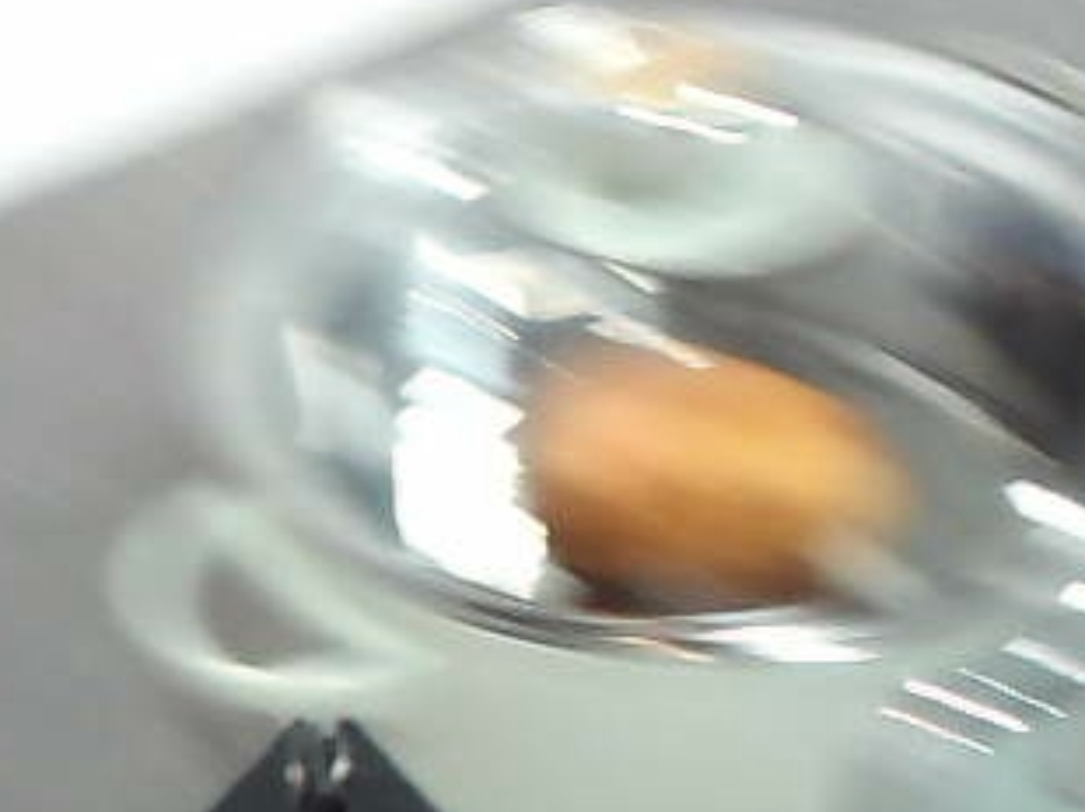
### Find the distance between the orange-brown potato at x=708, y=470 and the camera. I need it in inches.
Around 15.4 in.

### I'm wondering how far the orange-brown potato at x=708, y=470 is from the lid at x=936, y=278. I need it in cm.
I'd say 10.5 cm.

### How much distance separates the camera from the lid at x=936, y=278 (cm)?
It's 44.4 cm away.

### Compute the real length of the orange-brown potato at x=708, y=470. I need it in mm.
Best guess, 98 mm.

